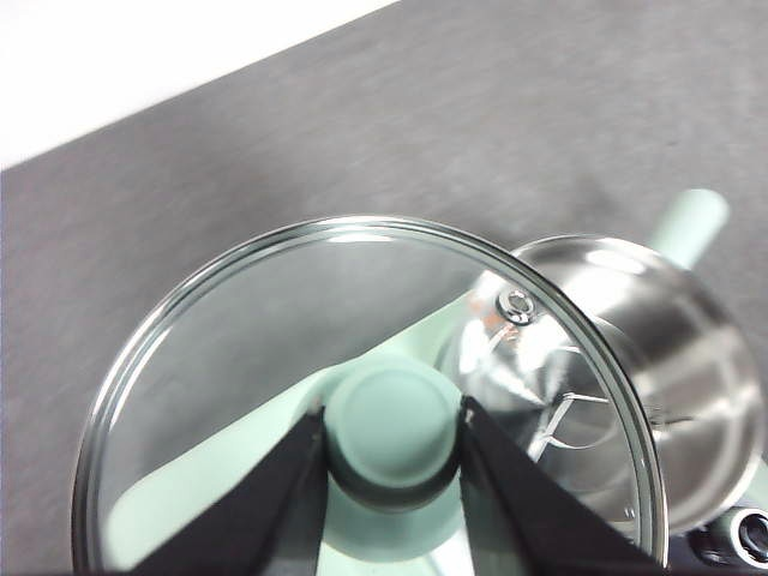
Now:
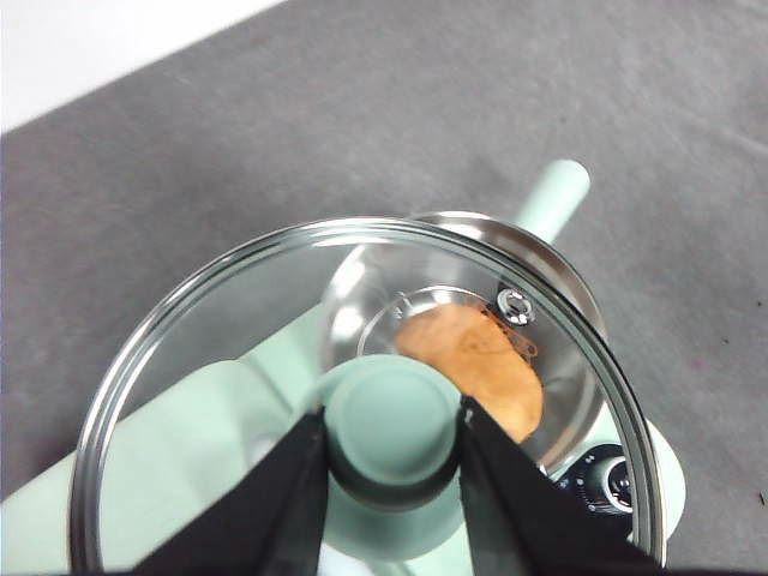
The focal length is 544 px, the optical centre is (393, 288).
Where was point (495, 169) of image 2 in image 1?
[600, 189]
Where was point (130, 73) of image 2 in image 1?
[235, 70]
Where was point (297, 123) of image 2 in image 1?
[398, 129]
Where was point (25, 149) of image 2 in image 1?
[131, 138]
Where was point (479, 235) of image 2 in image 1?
[620, 262]
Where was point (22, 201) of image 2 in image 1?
[127, 190]
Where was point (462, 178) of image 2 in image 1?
[566, 196]
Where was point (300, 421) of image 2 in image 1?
on the gripper
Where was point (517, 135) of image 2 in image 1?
[625, 155]
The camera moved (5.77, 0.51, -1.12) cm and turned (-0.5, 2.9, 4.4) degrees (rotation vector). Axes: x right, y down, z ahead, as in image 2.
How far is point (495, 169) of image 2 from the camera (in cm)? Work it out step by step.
Match in image 1: (600, 189)
Lens distortion: small
With the camera's turn undone = (600, 189) rotated by (0.5, -2.9, -4.4) degrees = (561, 172)
Parallax in x = 561 - 495 = 66 px
Pixels from centre = 561 - 393 = 168 px
Depth = (focal length * move right - pixels from centre * move ahead) / parallax = (544 * 5.77 - 168 * (-1.12)) / 66 = (3138.88 - (-188.16)) / 66 = 3327.04 / 66 = 50.4 cm
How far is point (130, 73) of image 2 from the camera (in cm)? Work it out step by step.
Match in image 1: (235, 70)
Lens distortion: small
With the camera's turn undone = (235, 70) rotated by (0.5, -2.9, -4.4) degrees = (187, 75)
Parallax in x = 187 - 130 = 57 px
Pixels from centre = 187 - 393 = -206 px
Depth = (focal length * move right - pixels from centre * move ahead) / parallax = (544 * 5.77 - (-206) * (-1.12)) / 57 = (3138.88 - 230.72) / 57 = 2908.16 / 57 = 51.0 cm
